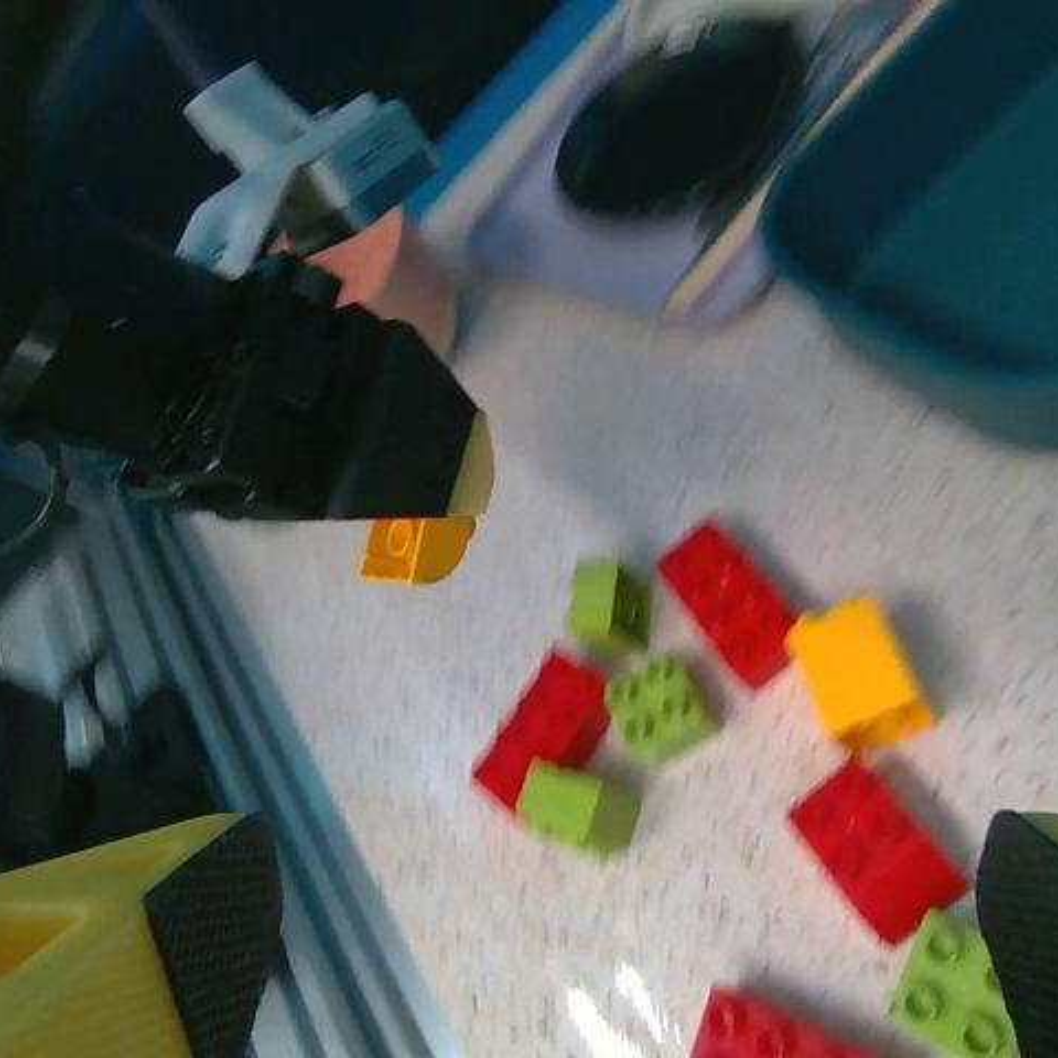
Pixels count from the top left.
Does nudging the yellow brick at <869, 699> on its left side, as the camera sees it, move it closer or farther, relative to the light green brick at <576, 810>?
A) farther
B) closer
A
Which side of centre would the yellow brick at <869, 699> appear on in a copy of this photo wrongly mirrored left-to-right twice, left or right?
A) left
B) right
B
